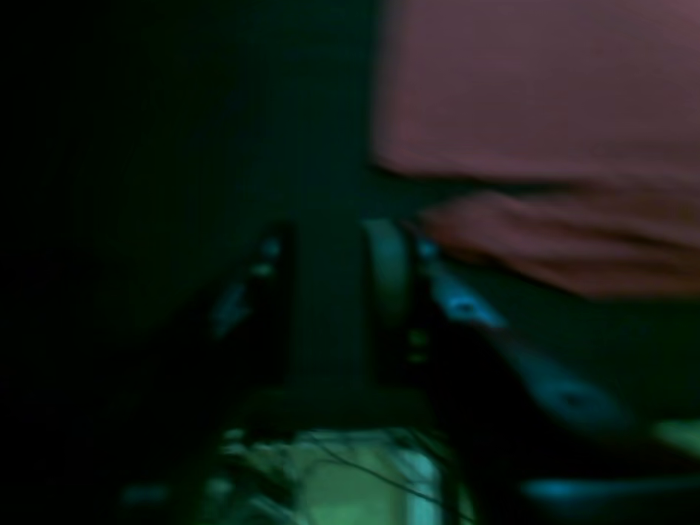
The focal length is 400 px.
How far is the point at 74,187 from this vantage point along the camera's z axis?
0.751ft

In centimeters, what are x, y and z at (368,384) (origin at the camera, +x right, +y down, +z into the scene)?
(1.0, 6.6, 21.7)

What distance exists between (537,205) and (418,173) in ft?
0.258

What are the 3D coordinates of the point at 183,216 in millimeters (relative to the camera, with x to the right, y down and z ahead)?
(-97, -27, 231)

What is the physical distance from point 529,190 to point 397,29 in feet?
0.476

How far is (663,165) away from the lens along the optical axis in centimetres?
27.9

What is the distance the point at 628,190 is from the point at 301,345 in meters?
0.234

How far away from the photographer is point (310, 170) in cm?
24.7

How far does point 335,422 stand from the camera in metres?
0.210

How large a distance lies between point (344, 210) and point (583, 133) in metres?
0.179

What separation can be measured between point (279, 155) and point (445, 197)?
106mm

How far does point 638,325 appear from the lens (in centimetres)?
24.1

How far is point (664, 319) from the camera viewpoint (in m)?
0.243

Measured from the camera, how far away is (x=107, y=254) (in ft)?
0.722

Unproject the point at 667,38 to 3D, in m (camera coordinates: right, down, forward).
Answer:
(0.245, -0.173, 0.316)

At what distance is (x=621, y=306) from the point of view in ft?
0.799

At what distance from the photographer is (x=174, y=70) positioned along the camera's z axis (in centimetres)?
25.8

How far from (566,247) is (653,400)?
0.321 ft
